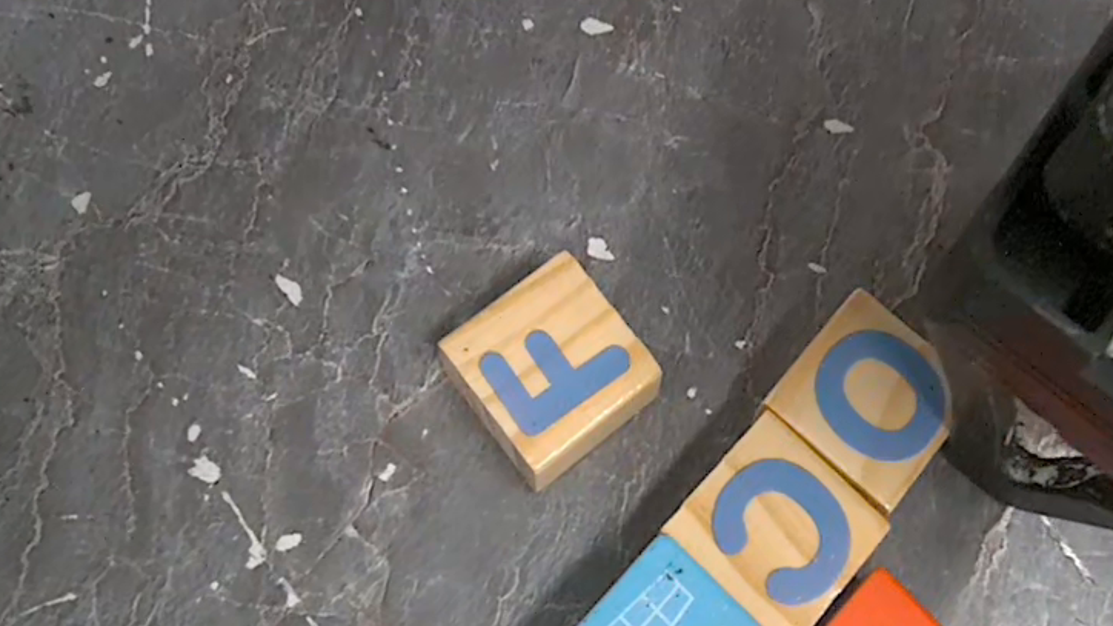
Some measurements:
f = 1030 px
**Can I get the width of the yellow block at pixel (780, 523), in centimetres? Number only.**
3.0

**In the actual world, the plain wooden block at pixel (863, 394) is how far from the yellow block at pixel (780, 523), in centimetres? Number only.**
2.8

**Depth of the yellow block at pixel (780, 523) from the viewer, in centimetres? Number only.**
18.2

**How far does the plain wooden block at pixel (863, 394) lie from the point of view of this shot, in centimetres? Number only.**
18.9

